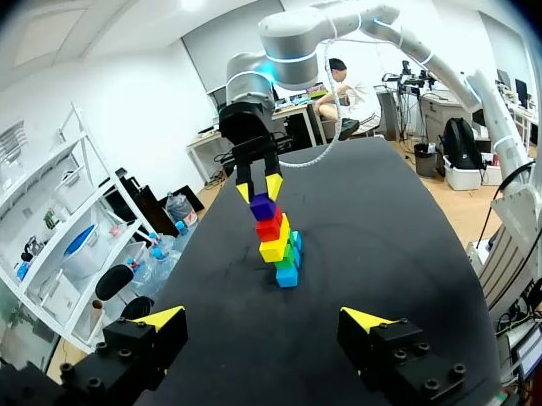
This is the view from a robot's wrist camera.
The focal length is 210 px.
1. What's the actual width across the purple cube located at (x=263, y=208)?
37mm
2. Depth of the red cube located at (x=267, y=229) from the viewer?
326mm
3. How far is the blue cube located at (x=285, y=276) from me, looking through this camera?
352mm
4. Straight-line distance, the blue cube located at (x=285, y=276) to the red cube located at (x=267, y=229)?
89mm
5. For this image, determine the depth of the purple cube located at (x=263, y=208).
316mm
